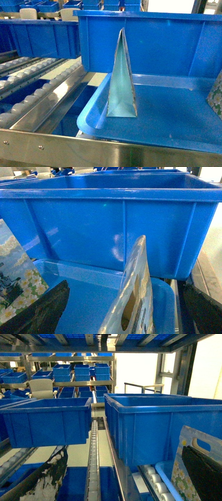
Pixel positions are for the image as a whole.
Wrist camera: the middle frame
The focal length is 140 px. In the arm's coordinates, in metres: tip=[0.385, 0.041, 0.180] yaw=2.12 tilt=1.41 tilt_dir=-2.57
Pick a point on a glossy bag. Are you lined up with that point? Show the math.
Glossy bag: at (133, 292)
Going straight down, the gripper lands at: (126, 284)
Error right in the picture ≈ 0.005 m
Error up in the picture ≈ -0.001 m
Picture right, in the arm's axes = (cos(yaw), sin(yaw)) = (cos(2.12), sin(2.12)) = (-0.522, 0.853)
Picture up, in the arm's axes = (-sin(yaw), cos(yaw)) = (-0.853, -0.522)
Move = error right × picture right + error up × picture up = 0.005 × (-0.522, 0.853) + (-0.001) × (-0.853, -0.522) = (-0.002, 0.005) m
Goal = tip + move = (0.385, 0.041) + (-0.002, 0.005) = (0.383, 0.046) m
Length of the move = √((-0.002)² + 0.005²) = 0.005 m
Lined up (within 0.02 m)? 0.005 < 0.02, so yes
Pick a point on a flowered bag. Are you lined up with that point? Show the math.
Flowered bag: at (19, 282)
Going straight down, the gripper lands at: (126, 284)
Error right in the picture ≈ -0.192 m
Error up in the picture ≈ 0.092 m
Picture right, in the arm's axes = (cos(yaw), sin(yaw)) = (cos(2.12), sin(2.12)) = (-0.522, 0.853)
Picture up, in the arm's axes = (-sin(yaw), cos(yaw)) = (-0.853, -0.522)
Move = error right × picture right + error up × picture up = -0.192 × (-0.522, 0.853) + 0.092 × (-0.853, -0.522) = (0.022, -0.212) m
Goal = tip + move = (0.385, 0.041) + (0.022, -0.212) = (0.407, -0.171) m
Length of the move = √(0.022² + (-0.212)²) = 0.213 m
Lined up (within 0.02 m)? 0.213 ≥ 0.02, so no
